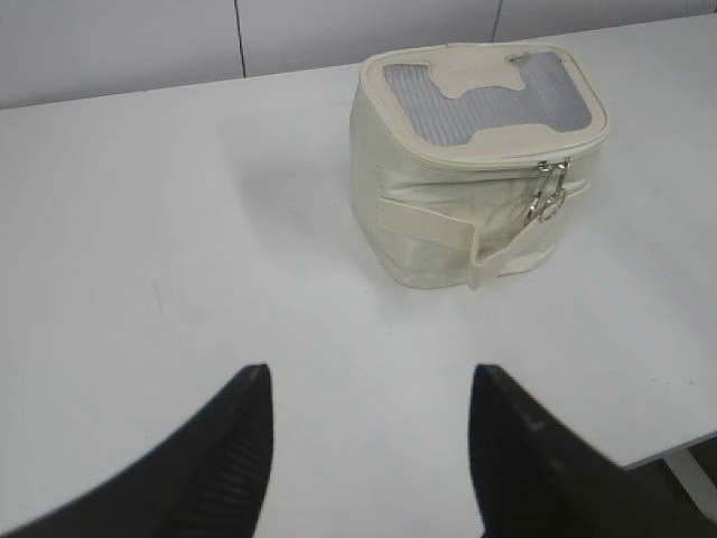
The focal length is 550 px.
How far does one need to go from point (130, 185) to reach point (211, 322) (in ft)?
0.607

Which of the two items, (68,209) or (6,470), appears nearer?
(6,470)

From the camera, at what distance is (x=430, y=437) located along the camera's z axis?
1.213 ft

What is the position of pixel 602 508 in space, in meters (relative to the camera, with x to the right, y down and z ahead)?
(0.030, 0.031, 0.068)

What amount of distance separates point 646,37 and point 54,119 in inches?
30.32

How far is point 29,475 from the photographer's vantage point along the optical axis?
342 mm

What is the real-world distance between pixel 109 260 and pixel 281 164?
18.8 centimetres

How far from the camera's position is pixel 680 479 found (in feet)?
1.284

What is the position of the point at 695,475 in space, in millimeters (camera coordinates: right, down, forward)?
(236, 158, 393)

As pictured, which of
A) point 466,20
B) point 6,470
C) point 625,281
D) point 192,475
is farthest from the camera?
point 466,20

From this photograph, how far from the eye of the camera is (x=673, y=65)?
2.401 ft

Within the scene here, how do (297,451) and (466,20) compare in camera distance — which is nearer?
(297,451)

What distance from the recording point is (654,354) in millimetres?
422

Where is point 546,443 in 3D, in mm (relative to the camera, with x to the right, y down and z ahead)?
(28, 29, 85)

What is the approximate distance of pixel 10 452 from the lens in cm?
35.1

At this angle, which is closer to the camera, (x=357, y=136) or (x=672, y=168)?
(x=357, y=136)

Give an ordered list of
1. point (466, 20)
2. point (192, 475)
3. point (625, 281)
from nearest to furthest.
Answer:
point (192, 475), point (625, 281), point (466, 20)

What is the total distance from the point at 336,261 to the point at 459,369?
5.47 inches

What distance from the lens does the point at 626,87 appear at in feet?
2.263

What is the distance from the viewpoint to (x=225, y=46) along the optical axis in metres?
0.633

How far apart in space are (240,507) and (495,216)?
1.054ft

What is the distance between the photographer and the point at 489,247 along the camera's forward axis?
40.9 cm

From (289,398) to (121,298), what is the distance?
0.161m
